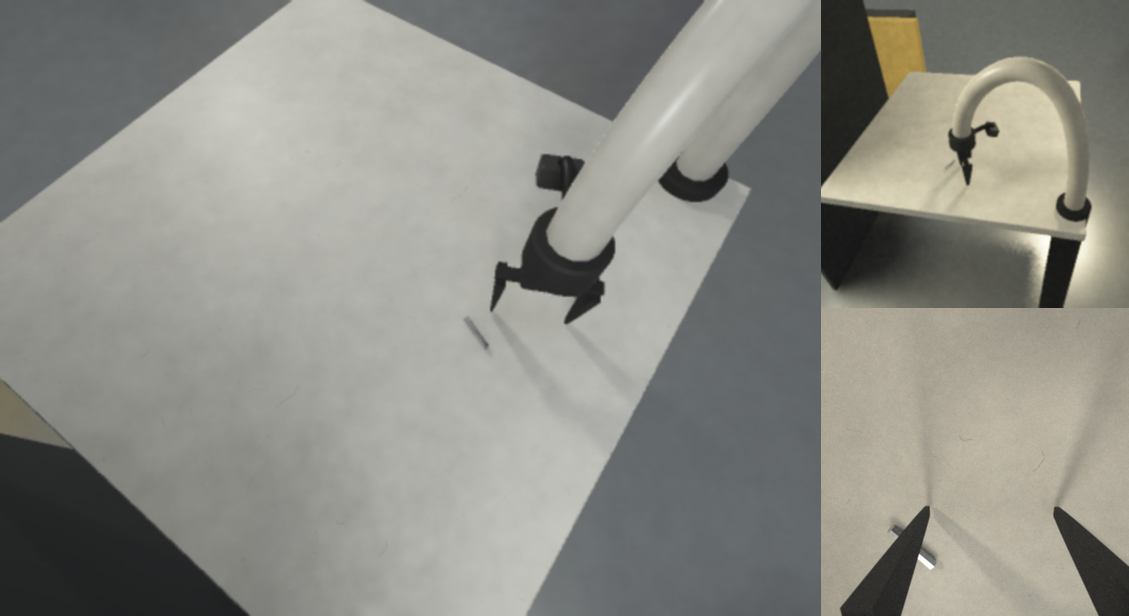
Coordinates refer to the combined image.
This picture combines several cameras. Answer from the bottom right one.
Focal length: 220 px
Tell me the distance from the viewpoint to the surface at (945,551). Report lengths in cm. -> approximately 17.0 centimetres
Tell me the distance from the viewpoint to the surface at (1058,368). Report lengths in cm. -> approximately 12.3 centimetres
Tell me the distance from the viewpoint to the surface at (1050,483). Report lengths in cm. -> approximately 14.7 centimetres
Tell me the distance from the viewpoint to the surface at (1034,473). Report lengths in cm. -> approximately 14.5 centimetres
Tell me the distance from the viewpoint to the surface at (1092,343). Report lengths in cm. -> approximately 11.8 centimetres
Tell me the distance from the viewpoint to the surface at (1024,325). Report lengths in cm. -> approximately 11.6 centimetres
